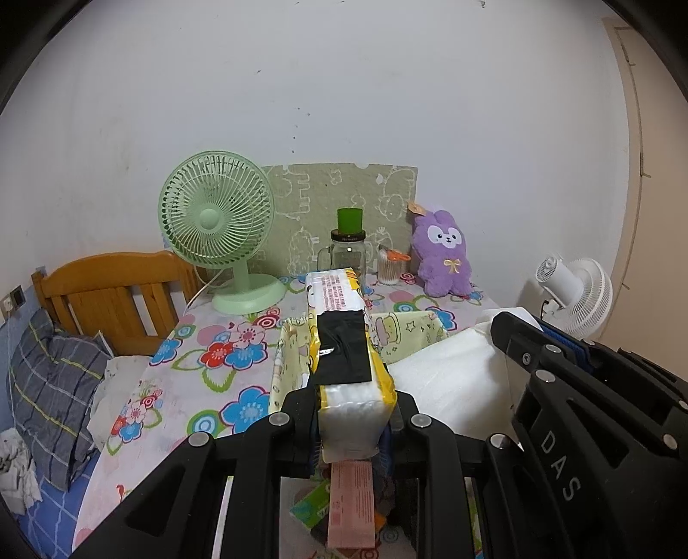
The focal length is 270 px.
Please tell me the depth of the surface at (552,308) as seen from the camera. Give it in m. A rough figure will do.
roughly 0.63 m
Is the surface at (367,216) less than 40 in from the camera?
yes
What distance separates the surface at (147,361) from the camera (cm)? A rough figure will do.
roughly 47 cm
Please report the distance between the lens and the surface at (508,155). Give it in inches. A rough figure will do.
roughly 22 in
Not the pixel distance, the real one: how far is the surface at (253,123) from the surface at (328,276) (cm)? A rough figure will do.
roughly 58 cm
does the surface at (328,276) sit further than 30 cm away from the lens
no
